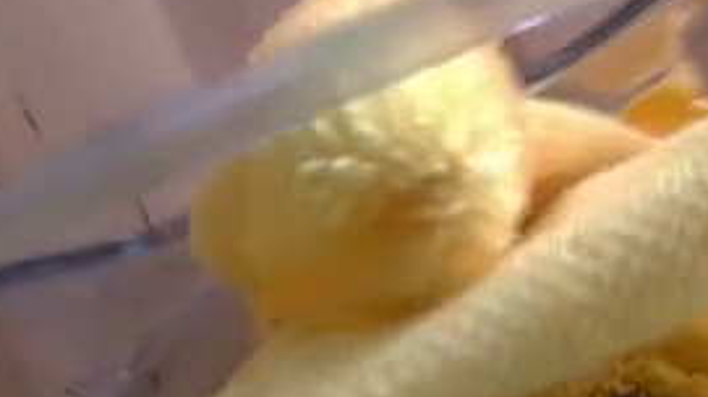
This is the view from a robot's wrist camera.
Operator: Could you tell me how far apart the yellow towel at (654, 233) and the spot at (3, 171) really are, in cm? Leave out the unit.
Robot: 14.2
Operator: How far is the spot at (155, 319) from where the picture was taken, in cm? Leave out the unit.
Robot: 17.8
Operator: Based on this photo, what's the distance between the spot at (74, 254) and the spot at (662, 369), in cm? Leave out the unit.
Robot: 12.6
Operator: how far is it the spot at (225, 356) to the spot at (155, 319)
I need it in cm. Leave out the unit.
Robot: 1.6
Operator: Where along the depth axis is the yellow towel at (654, 233), counting from the camera, in cm? Leave out the unit.
Robot: 8.0
Operator: Quick one: the spot at (74, 254) or the spot at (662, 369), which is farther out from the camera?
Robot: spot at (74, 254)
Operator: Q: distance between the spot at (670, 252) and the spot at (150, 103), in cm? Leave out the unit.
Robot: 12.3
Operator: What's the z-distance of the spot at (670, 252) from the camera, in cm? Leave out the unit.
Robot: 7.9
